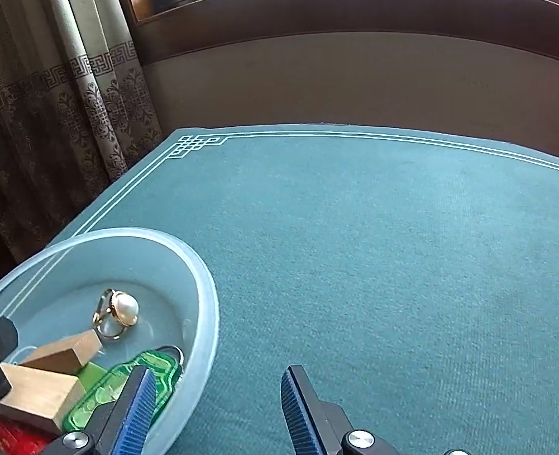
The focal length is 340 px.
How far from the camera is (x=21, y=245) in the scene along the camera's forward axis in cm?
83.1

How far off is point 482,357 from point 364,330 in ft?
0.24

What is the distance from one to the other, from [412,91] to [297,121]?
0.807 ft

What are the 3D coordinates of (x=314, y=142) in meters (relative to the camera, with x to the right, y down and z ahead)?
(0.044, -0.102, 0.407)

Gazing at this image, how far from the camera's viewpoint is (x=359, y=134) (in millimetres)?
411

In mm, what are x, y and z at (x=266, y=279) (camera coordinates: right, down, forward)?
(-9, 35, 233)

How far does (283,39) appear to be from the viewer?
23.86 inches

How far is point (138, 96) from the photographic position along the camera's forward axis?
2.394 feet

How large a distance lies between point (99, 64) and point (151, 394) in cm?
76.6

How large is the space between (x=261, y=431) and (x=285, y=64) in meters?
0.65

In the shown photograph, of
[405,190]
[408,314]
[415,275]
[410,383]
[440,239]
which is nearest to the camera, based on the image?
[410,383]

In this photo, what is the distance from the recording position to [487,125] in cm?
54.8

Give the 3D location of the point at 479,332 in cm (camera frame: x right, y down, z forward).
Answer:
(12.2, 5.6, 17.4)

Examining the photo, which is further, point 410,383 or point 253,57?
point 253,57

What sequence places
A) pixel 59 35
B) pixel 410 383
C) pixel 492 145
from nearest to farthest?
pixel 410 383 → pixel 492 145 → pixel 59 35

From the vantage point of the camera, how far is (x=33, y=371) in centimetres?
14.0

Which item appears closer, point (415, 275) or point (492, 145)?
point (415, 275)

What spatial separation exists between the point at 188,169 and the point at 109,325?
9.70 inches

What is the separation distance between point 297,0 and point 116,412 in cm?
68.3

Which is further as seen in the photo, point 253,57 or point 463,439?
point 253,57

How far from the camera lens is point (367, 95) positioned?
0.61 meters

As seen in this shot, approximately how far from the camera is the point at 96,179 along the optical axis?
2.495ft

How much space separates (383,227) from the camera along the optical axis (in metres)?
0.26
